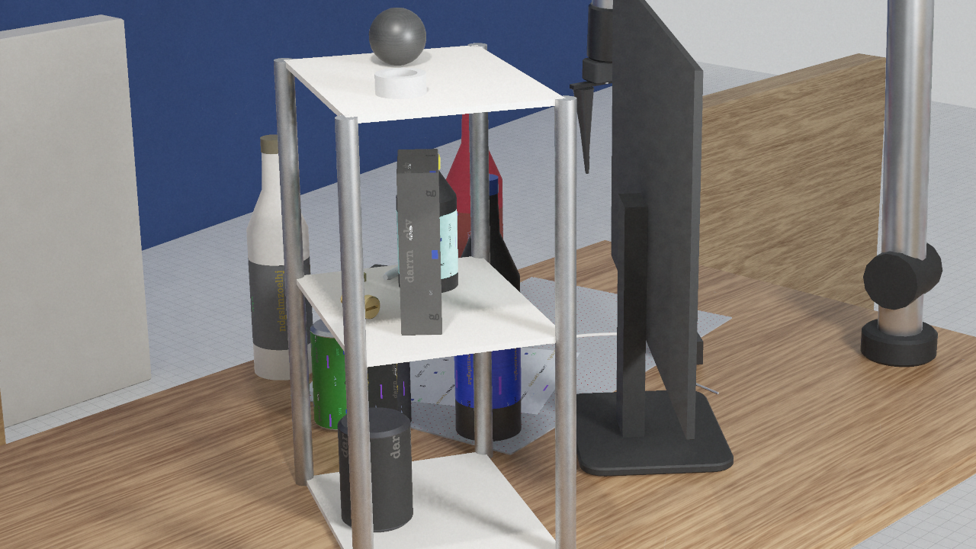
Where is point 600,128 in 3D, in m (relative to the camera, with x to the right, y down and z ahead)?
(0.406, -0.527, 6.609)

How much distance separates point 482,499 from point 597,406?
0.893 ft

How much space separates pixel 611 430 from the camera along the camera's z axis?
6.841 feet

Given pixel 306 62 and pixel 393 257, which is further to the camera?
pixel 393 257

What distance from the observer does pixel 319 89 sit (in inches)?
67.47

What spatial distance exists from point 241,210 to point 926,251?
358.4 centimetres

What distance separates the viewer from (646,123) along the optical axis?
197.7 centimetres

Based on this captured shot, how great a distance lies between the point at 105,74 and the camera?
13.303 ft

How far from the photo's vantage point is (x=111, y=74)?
13.341 ft

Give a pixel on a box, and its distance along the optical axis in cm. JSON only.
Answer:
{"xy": [419, 242], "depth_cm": 171.4}

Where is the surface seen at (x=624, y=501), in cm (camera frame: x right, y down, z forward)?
(14.4, 24.0, 193.6)

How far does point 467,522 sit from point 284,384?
0.464 meters

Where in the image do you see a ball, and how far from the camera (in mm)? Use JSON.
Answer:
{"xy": [397, 36], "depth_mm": 1777}

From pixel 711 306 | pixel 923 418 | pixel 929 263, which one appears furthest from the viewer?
pixel 711 306

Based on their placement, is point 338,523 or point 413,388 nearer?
point 338,523

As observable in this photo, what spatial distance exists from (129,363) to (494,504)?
98.40 inches

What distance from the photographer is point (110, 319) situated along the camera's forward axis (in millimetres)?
4205

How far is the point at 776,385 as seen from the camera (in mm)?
2239

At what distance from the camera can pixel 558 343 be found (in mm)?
1733
